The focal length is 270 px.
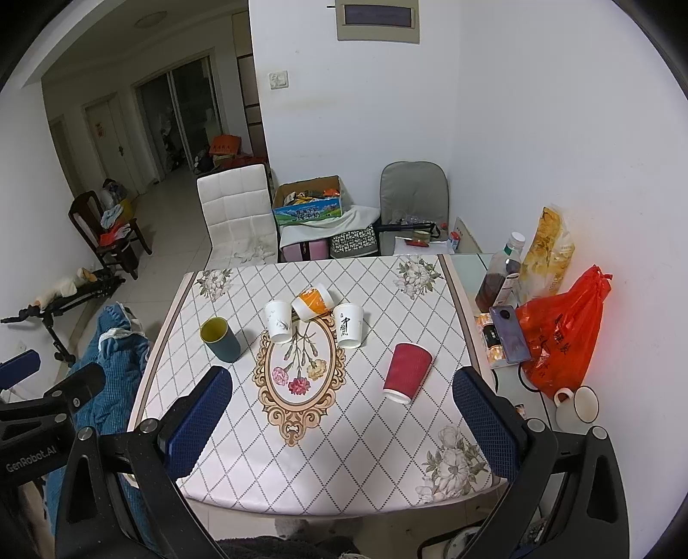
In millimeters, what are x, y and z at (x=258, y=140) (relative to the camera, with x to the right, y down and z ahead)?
(-1284, -2320, 3433)

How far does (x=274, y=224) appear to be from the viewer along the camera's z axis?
1.392 m

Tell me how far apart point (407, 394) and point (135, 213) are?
428.6 cm

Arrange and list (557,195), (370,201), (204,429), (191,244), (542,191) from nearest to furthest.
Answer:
(204,429)
(557,195)
(542,191)
(370,201)
(191,244)

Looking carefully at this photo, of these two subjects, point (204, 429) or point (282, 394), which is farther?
point (282, 394)

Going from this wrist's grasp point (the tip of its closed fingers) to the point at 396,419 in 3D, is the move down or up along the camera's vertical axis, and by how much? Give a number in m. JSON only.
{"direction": "down", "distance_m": 0.224}

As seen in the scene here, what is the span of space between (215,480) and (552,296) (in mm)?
869

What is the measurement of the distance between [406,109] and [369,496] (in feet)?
4.852

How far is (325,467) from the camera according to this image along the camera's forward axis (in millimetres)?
430

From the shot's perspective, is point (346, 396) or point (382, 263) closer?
point (346, 396)

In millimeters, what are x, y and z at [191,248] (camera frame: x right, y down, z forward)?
(-1408, -409, 2170)

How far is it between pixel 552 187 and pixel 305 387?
84.3cm

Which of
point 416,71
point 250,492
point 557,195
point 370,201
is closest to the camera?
point 250,492

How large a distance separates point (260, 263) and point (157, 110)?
4721 mm

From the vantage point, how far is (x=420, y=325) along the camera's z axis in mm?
649

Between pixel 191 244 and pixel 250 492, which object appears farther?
pixel 191 244

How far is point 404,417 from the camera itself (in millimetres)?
493

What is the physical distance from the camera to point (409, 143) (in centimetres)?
119.9

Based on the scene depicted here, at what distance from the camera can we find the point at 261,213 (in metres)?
1.346

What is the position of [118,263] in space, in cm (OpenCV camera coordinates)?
(-215.0, -27.1, 185.5)

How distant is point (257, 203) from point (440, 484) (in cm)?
140.1

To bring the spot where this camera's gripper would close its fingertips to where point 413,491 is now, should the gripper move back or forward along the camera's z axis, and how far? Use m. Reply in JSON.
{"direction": "forward", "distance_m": 0.254}

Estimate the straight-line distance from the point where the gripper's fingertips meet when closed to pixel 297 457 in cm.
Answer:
43.8

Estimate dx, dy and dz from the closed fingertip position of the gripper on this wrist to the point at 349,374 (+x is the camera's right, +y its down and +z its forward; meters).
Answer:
(0.016, 0.147, 0.441)

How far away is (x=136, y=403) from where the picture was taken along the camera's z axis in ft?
1.635

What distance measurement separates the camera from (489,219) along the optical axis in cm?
96.0

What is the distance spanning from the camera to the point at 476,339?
60.2 cm
